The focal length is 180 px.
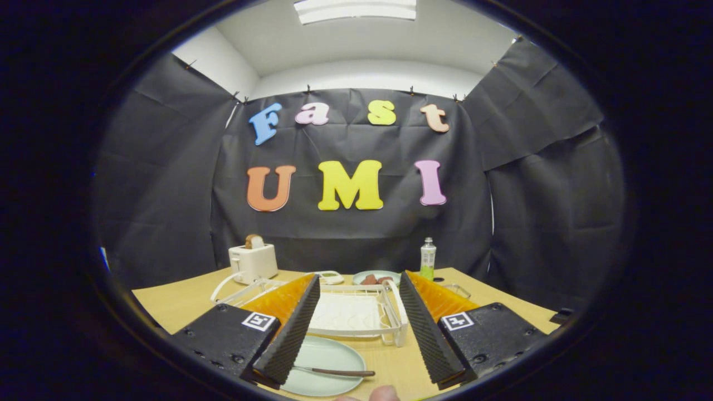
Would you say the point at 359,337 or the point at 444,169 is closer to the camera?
the point at 359,337

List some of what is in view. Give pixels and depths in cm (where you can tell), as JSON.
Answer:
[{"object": "white toaster", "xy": [253, 262], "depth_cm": 55.3}, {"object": "white wire dish rack", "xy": [351, 314]}, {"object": "pale green plate", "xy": [326, 362]}, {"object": "green label", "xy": [427, 259], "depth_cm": 62.4}, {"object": "counter", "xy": [177, 304]}]

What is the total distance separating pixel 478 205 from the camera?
0.943 meters

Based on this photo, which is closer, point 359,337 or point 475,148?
point 359,337

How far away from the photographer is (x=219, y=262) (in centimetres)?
84.3

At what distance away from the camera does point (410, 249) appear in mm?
927

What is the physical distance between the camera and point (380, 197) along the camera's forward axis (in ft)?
3.202

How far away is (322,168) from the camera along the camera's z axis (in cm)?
98.3

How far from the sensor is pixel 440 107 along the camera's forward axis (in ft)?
3.621

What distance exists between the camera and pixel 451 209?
97.1 centimetres

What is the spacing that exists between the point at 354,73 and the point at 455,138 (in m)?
1.077

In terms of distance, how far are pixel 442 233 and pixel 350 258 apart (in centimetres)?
53.9

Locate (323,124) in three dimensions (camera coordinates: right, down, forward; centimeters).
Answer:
(-24.5, -58.5, 102.2)

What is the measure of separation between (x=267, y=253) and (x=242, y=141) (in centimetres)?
89.7

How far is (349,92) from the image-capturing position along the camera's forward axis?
1078 mm

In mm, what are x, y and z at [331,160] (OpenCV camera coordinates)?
(-175, -291, 992)

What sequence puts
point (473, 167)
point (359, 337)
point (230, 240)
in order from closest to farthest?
point (359, 337), point (230, 240), point (473, 167)

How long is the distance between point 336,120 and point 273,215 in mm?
778
